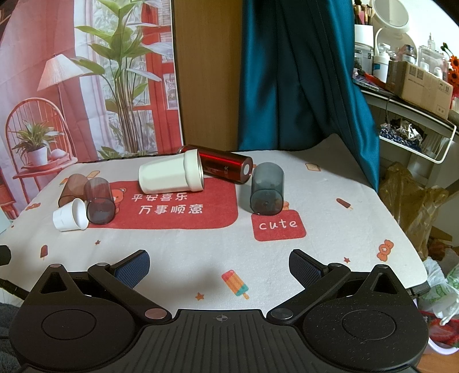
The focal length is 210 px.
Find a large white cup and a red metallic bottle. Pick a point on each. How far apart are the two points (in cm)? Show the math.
Large white cup: pixel (179, 172), depth ≈ 42.5 cm
Red metallic bottle: pixel (227, 165), depth ≈ 47.3 cm
Gap in the image plane ≈ 10.0 cm
Depth gap = 47.3 - 42.5 = 4.8 cm
Total distance = sqrt(gap in the image plane^2 + depth gap^2) = sqrt(10.0^2 + 4.8^2) = 11.1 cm
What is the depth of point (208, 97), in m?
0.659
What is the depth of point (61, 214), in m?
0.344
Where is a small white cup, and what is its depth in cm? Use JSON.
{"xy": [71, 217], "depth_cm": 34.2}
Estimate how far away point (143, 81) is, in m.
0.682
